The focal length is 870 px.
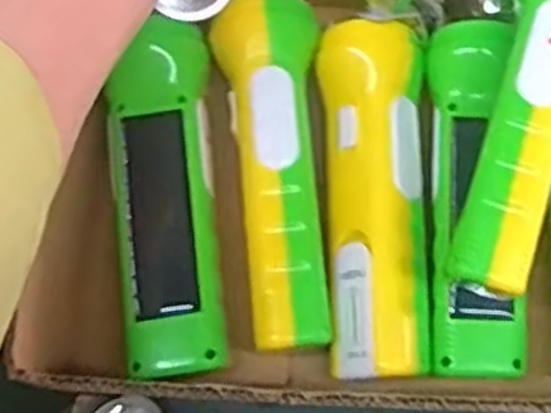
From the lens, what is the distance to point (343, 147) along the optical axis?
0.400 meters

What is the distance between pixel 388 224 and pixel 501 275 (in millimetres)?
61

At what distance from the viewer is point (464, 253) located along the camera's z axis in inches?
13.65

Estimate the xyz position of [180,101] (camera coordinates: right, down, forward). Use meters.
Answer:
(-0.043, -0.049, 0.409)

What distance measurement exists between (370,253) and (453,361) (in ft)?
0.191

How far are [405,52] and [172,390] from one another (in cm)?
18.3

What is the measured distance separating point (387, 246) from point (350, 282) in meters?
0.023

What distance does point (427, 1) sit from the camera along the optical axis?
43.0 centimetres

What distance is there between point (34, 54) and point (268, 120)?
0.365 ft

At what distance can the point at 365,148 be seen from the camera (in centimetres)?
39.3

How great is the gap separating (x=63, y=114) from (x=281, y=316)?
0.396 feet

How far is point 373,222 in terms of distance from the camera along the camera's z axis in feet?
1.266

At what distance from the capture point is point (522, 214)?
1.117 feet

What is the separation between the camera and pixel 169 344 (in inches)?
15.22

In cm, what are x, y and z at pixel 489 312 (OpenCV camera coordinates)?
(9.4, 4.6, 37.7)

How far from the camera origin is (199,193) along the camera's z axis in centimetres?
40.0

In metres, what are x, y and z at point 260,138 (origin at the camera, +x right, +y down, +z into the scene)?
(-0.006, -0.031, 0.392)

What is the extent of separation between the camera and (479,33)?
400 mm
